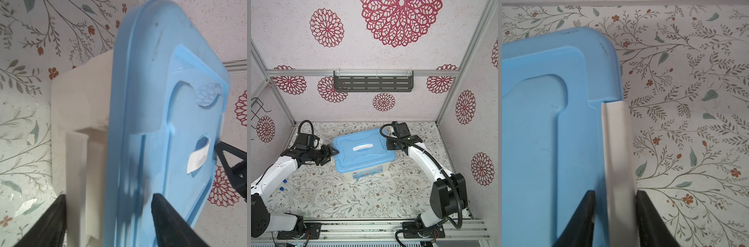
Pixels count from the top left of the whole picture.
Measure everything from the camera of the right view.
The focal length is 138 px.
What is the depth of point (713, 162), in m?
0.244
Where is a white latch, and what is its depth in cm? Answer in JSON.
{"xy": [618, 149], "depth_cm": 9.5}
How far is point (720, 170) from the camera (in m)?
0.239
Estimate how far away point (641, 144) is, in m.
0.271
